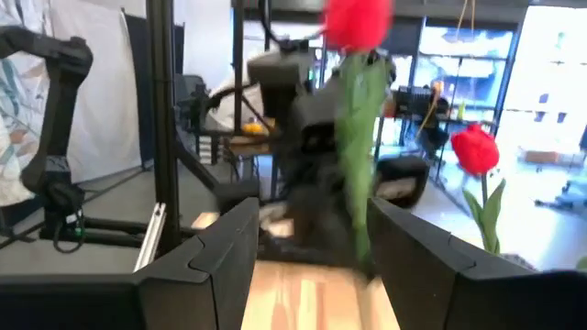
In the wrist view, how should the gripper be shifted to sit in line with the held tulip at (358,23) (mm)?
right by 24 / up by 69
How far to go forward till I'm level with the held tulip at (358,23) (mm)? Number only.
74
